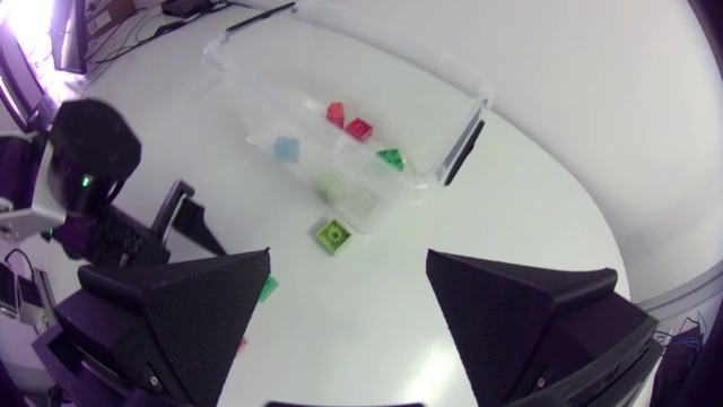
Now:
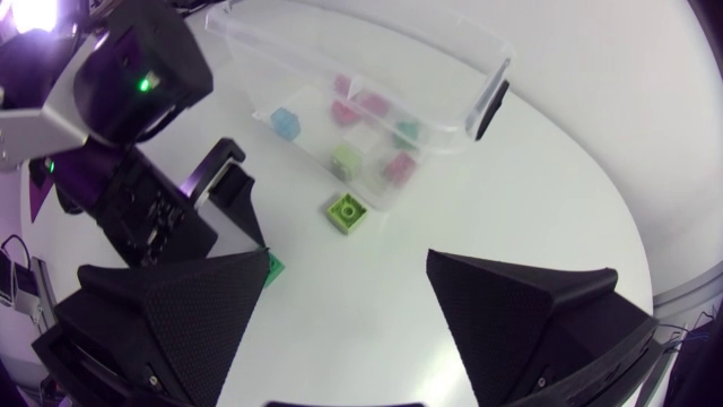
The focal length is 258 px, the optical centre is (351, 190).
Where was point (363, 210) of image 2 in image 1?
[348, 234]
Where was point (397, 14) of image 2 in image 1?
[384, 47]
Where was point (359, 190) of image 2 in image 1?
[344, 213]
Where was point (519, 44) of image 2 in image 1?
[503, 66]
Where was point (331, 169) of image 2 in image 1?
[318, 193]
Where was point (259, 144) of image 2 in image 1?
[252, 167]
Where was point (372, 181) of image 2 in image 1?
[356, 206]
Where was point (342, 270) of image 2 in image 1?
[330, 286]
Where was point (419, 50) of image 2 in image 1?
[403, 83]
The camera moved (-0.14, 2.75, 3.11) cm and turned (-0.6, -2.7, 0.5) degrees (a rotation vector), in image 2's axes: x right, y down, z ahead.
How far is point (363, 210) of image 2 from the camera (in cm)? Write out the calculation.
In image 1: (348, 234)
Lens distortion: small
Without the rotation = (348, 234) rotated by (0.6, 2.7, -0.5) degrees = (361, 231)
Disparity in y = 231 - 210 = 21 px
Pixels from centre = 231 - 190 = 41 px
Depth = (focal length * move down - pixels from centre * move ahead) / disparity = (258 * 2.75 - 41 * 3.11) / 21 = (709.5 - 127.51) / 21 = 581.99 / 21 = 27.7 cm
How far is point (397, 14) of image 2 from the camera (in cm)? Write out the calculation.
In image 1: (384, 47)
Lens distortion: too large to triangulate
Depth ≈ 25.0 cm
